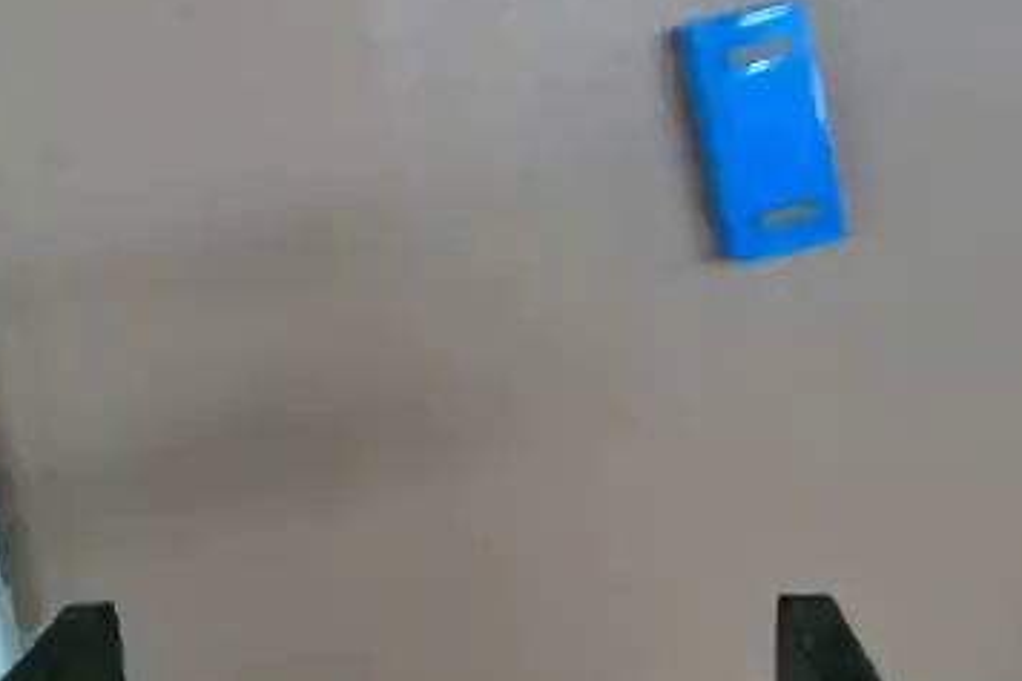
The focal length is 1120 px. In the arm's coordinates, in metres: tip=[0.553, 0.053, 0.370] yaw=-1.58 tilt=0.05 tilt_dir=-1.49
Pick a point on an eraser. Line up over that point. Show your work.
Eraser: at (759, 130)
Where the gripper would land: (466, 247)
Error right in the image ≈ 0.128 m
Error up in the image ≈ 0.052 m
Image right, in the arm's axes = (cos(yaw), sin(yaw)) = (cos(-1.58), sin(-1.58)) = (-0.009, -1.000)
Image up, in the arm's axes = (-sin(yaw), cos(yaw)) = (1.000, -0.009)
Move = error right × image right + error up × image up = 0.128 × (-0.009, -1.000) + 0.052 × (1.000, -0.009) = (0.051, -0.128) m
Target = tip + move = (0.553, 0.053) + (0.051, -0.128) = (0.604, -0.075) m
Distance to move = √(0.051² + (-0.128)²) = 0.138 m
Lined up before the move (within 0.02 m)? 0.138 ≥ 0.02, so no
